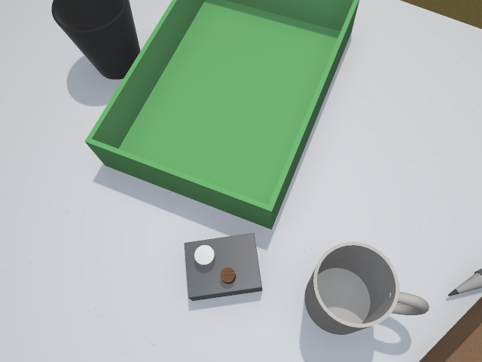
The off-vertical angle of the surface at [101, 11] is 8 degrees.
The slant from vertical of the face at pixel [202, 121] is 90 degrees.
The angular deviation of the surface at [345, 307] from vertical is 90 degrees.
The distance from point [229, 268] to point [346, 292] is 12.8 cm.
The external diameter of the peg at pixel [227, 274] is 1.5 cm.
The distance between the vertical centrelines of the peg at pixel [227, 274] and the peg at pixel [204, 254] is 3.1 cm.
